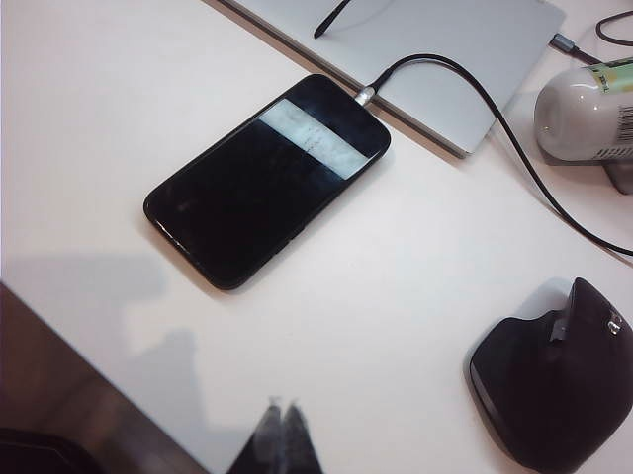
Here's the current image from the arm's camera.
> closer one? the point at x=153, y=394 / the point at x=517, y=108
The point at x=153, y=394 is nearer.
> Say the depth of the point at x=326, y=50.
The camera is 35.4 centimetres from the point at x=326, y=50.
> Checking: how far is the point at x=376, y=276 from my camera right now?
Around 29.3 centimetres.
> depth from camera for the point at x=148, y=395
Around 24.3 centimetres.
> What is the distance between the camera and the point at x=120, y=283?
It's roughly 26.6 centimetres from the lens.
